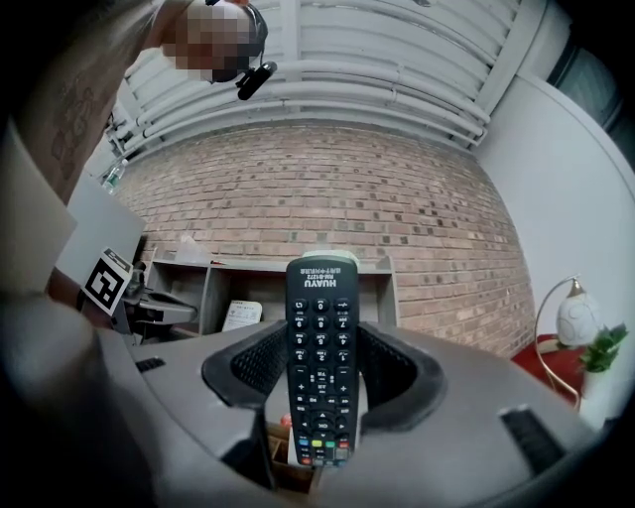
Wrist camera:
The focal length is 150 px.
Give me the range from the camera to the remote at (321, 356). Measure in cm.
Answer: Approximately 8.6cm.
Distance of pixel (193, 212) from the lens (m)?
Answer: Approximately 0.645m.
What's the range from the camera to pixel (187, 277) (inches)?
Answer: Approximately 20.0in.
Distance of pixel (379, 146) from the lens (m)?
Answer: Approximately 0.897m.
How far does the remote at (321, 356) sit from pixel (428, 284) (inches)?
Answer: Approximately 26.1in.
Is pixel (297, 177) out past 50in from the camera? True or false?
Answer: False.
